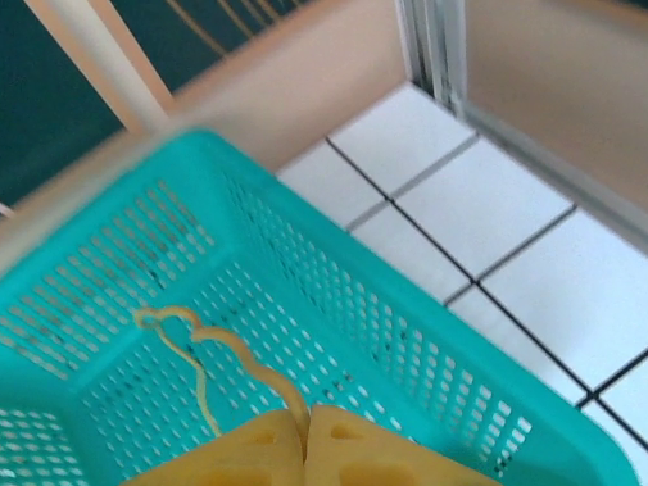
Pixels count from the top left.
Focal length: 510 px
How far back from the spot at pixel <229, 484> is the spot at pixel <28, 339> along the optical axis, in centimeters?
28.7 cm.
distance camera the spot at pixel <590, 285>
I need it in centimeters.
34.4 cm.
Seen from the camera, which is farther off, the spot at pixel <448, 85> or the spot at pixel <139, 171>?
The spot at pixel <448, 85>.
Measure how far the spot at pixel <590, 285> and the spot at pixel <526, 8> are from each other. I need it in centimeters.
20.7 cm.
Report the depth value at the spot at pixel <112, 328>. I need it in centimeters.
39.7 cm.
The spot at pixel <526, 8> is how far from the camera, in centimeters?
38.3 cm.
